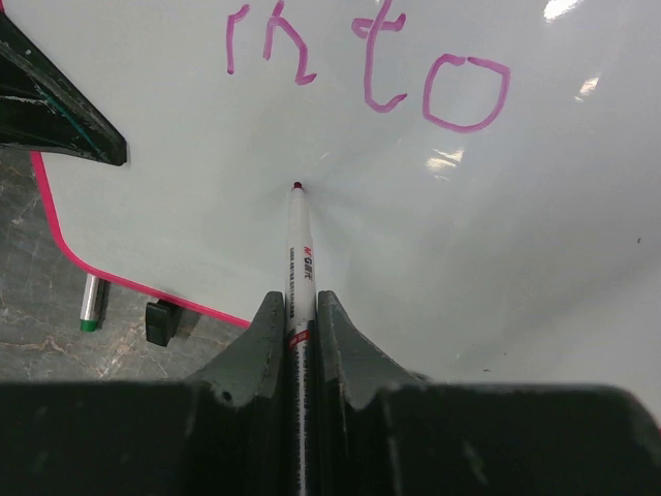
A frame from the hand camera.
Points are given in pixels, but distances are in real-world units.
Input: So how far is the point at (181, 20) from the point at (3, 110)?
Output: 97 mm
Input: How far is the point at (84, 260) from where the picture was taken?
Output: 256 mm
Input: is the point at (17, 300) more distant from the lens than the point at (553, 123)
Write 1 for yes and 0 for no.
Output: 1
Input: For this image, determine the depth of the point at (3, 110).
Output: 187 mm
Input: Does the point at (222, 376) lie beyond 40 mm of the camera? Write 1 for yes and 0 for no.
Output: 1
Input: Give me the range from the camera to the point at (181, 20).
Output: 156 mm
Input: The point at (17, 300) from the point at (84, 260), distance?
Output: 65 mm
